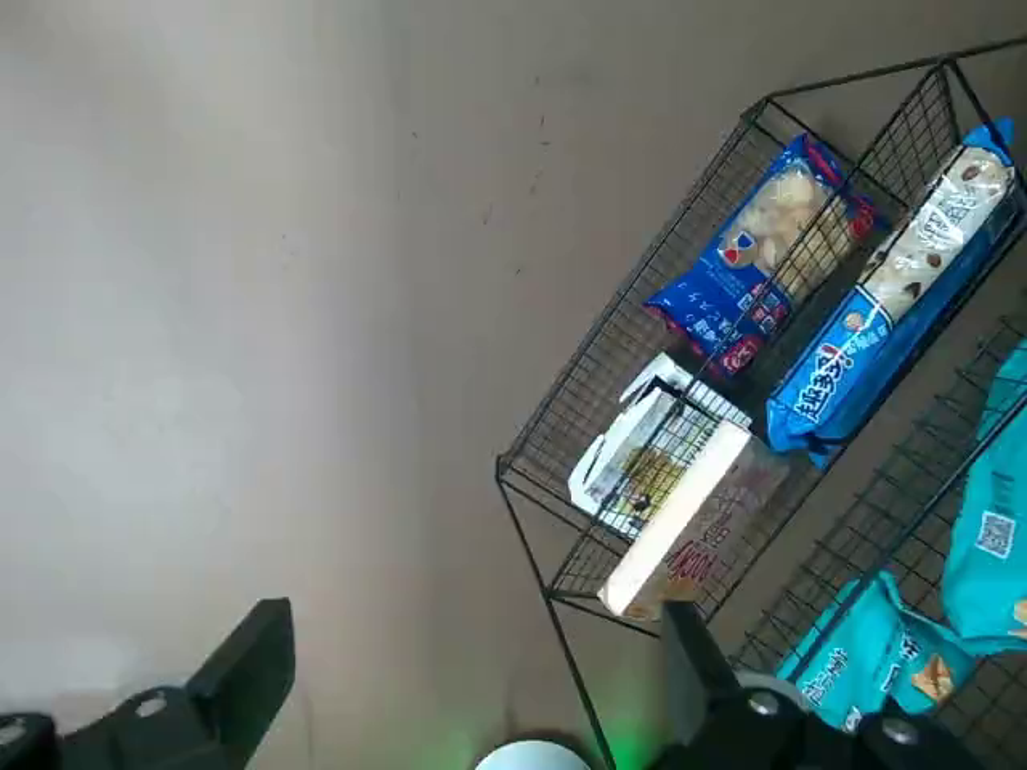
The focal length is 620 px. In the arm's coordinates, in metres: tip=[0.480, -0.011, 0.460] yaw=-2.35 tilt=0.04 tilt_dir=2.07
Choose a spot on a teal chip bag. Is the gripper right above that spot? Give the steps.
Teal chip bag: pixel (986, 565)
Spot straight below the gripper: (514, 371)
Gap right in the image ≈ 0.186 m
Gap up in the image ≈ -0.026 m
Image right, in the arm's axes = (cos(yaw), sin(yaw)) = (cos(-2.35), sin(-2.35)) = (-0.703, -0.711)
Image up, in the arm's axes = (-sin(yaw), cos(yaw)) = (0.711, -0.703)
Move = gap right · image right + gap up · image up = 0.186 · (-0.703, -0.711) + (-0.026) · (0.711, -0.703) = (-0.149, -0.114) m
New position = tip + move = (0.480, -0.011) + (-0.149, -0.114) = (0.331, -0.125) m
Distance to move = √((-0.149)² + (-0.114)²) = 0.188 m
Lined up (within 0.02 m)? 0.188 ≥ 0.02, so no
